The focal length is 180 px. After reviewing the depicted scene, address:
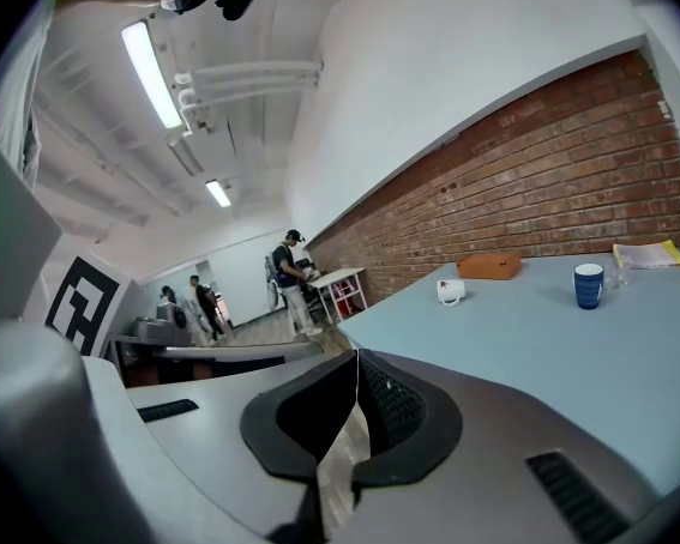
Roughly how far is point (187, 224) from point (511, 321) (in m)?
6.01

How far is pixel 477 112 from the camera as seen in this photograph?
0.43 m

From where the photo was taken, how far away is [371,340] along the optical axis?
557mm

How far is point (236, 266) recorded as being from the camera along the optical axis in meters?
4.51

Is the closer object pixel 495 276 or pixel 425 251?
pixel 495 276

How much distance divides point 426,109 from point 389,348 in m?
1.03

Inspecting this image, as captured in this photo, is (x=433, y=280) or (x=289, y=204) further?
(x=289, y=204)

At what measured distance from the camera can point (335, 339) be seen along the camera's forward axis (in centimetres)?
221.1

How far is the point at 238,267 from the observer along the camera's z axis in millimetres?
4522

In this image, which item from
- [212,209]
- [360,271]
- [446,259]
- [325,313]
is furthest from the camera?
[212,209]

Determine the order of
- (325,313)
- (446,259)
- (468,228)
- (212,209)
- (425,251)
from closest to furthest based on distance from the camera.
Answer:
(468,228), (446,259), (425,251), (325,313), (212,209)

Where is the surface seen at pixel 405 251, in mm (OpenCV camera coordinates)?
(523, -165, 1365)

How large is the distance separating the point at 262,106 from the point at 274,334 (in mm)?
3607

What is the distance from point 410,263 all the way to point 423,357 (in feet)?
3.52

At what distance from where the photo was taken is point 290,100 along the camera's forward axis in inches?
69.11

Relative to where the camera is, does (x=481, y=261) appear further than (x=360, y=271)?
No

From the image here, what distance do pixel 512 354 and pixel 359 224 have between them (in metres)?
1.77

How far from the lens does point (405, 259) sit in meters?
1.40

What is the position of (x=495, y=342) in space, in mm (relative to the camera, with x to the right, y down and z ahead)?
(346, 164, 310)

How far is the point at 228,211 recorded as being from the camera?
4.39 m

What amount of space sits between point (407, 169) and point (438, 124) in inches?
17.16

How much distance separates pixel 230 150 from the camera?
75.64 inches

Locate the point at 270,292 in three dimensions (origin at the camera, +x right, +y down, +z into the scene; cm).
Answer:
(-104.8, 32.0, 265.1)
